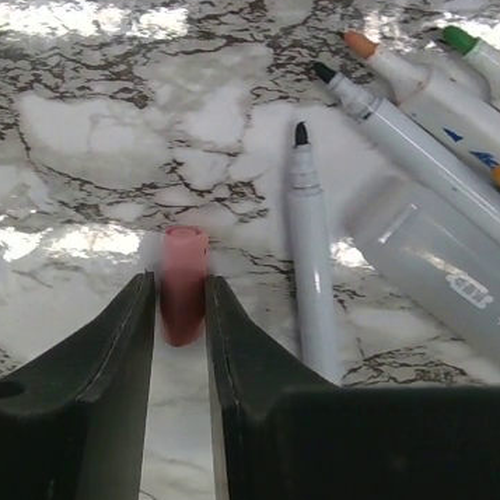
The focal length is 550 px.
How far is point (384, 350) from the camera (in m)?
0.15
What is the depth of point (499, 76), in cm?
12.3
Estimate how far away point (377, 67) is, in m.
0.13
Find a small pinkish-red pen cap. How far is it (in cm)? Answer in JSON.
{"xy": [185, 242], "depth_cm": 14.3}
